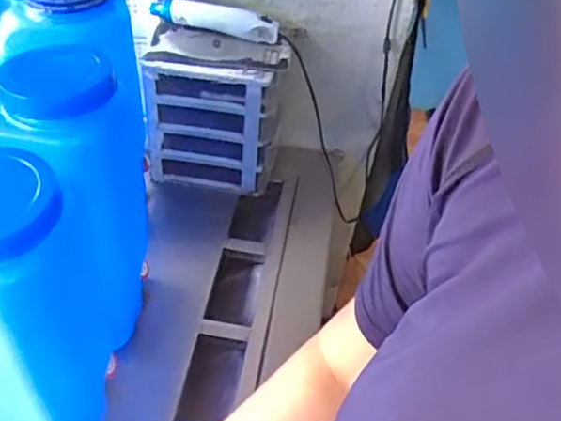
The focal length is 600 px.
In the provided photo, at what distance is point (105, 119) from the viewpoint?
2.068 ft

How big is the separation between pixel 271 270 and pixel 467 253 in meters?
0.77

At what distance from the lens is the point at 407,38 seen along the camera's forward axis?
40.37 inches

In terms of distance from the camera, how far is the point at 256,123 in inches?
39.17

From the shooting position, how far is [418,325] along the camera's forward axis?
0.892ft

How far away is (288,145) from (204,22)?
27.0cm

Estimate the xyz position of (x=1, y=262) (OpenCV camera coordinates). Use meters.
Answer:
(-0.229, 0.043, 0.477)

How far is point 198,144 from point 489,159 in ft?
2.73

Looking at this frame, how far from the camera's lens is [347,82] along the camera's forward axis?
1057mm

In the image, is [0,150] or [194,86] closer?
[0,150]

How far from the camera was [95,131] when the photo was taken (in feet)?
2.03

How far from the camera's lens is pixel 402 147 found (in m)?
1.22

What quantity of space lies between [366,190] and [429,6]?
0.41 metres

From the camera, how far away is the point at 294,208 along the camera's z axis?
112.3 centimetres

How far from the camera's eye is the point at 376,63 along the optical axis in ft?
3.40

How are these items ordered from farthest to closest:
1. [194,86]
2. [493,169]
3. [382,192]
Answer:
[382,192] → [194,86] → [493,169]

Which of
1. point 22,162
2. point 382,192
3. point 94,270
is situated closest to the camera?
point 22,162

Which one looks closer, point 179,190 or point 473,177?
point 473,177

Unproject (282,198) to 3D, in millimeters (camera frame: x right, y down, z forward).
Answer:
(3, -22, 1113)

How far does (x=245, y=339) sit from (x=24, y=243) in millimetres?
468

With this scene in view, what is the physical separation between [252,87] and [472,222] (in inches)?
28.46

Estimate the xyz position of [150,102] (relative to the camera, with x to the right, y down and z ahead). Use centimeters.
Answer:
(-21.5, -17.9, 97.9)

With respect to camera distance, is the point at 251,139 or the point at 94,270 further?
the point at 251,139
